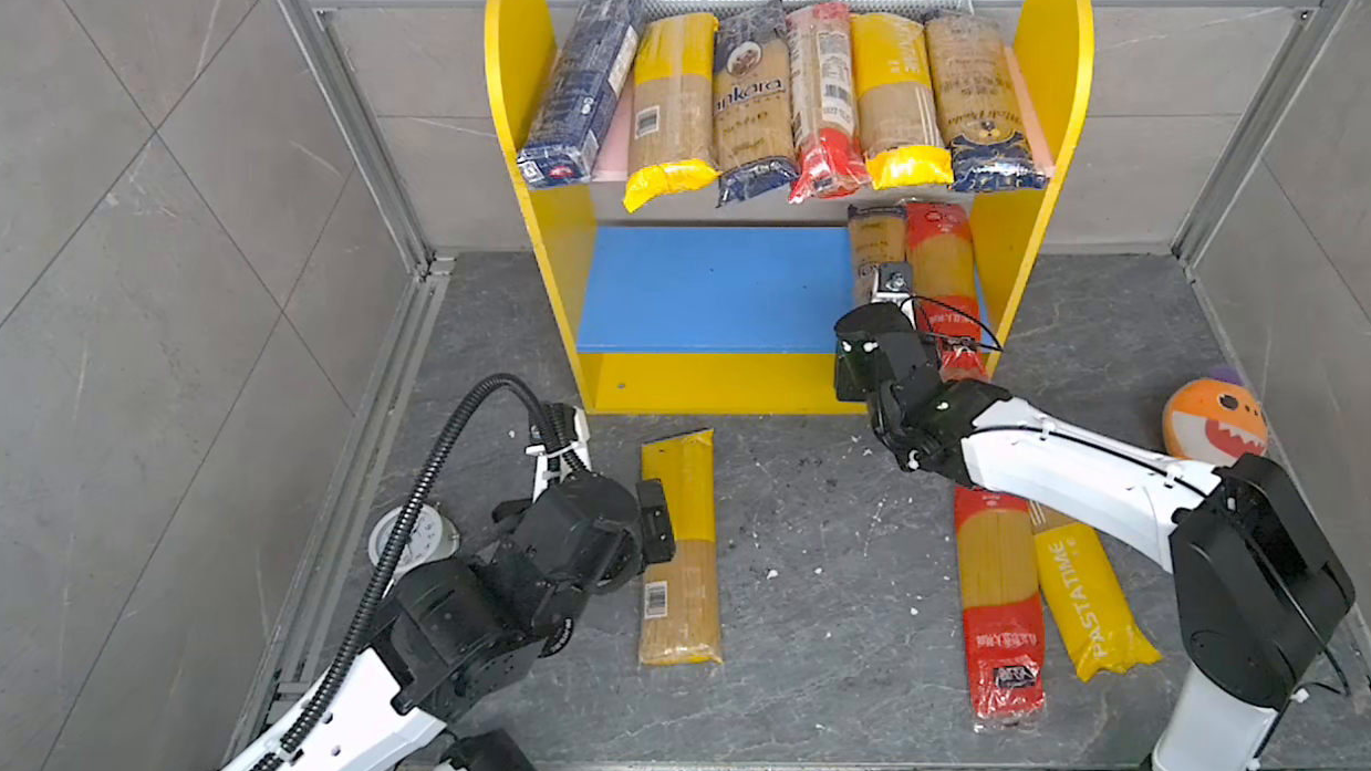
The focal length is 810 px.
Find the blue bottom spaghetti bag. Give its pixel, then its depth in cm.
(990, 145), 70.1 cm
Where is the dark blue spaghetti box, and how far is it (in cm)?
(580, 74), 75.1 cm
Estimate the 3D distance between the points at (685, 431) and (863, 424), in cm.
22.9
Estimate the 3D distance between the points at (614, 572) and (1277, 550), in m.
0.43
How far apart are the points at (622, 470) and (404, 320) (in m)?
0.47
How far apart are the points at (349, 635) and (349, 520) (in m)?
0.60
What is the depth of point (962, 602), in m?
0.88
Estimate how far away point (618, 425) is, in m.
1.04
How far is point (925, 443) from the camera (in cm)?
65.3
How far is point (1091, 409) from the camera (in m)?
1.06
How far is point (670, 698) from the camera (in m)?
0.83
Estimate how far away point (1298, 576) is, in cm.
49.9
